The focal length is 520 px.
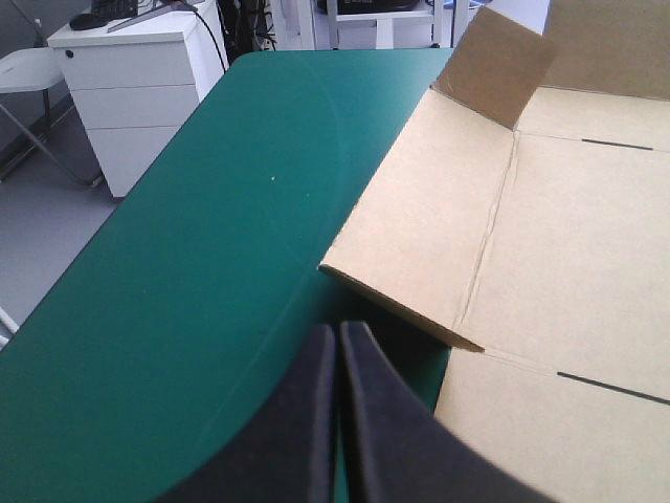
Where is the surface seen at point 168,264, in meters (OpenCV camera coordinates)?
(-0.128, 0.031, 0.408)

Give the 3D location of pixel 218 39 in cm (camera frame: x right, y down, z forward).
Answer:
(-39.5, -65.5, 182.7)

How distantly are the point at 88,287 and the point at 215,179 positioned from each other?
0.157 m

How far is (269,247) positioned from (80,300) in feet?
0.472

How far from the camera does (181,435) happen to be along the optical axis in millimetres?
295

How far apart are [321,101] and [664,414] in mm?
461

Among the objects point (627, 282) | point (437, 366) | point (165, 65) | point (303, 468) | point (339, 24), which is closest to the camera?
point (303, 468)

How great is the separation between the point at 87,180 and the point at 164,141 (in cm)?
51.6

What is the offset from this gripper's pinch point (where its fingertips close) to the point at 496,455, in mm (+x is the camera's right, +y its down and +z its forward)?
(84, 87, 150)

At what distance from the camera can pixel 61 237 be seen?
1.806 meters

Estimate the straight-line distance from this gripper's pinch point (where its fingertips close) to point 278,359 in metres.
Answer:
0.218

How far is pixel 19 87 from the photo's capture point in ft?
5.870

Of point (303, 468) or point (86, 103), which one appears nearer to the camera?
point (303, 468)

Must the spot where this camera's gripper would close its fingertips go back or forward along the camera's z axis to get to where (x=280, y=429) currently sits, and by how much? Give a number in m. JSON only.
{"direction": "back", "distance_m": 0.044}

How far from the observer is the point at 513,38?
1.280ft

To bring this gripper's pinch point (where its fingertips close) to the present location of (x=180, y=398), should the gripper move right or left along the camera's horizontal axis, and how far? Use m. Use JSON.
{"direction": "left", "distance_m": 0.092}

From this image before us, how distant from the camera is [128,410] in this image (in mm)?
311

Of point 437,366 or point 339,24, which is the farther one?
point 339,24

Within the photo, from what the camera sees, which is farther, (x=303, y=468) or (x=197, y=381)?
(x=197, y=381)

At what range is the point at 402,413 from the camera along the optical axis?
79 millimetres

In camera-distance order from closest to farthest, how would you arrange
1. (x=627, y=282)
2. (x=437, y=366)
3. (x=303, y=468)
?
1. (x=303, y=468)
2. (x=437, y=366)
3. (x=627, y=282)

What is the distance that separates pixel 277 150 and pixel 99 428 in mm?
314

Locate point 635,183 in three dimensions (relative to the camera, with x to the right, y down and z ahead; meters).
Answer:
(0.256, -0.035, 0.440)

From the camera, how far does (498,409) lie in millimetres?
290

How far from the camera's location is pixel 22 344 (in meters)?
0.356

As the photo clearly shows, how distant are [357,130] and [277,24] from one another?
1.821m

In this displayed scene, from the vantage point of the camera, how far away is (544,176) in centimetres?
45.8
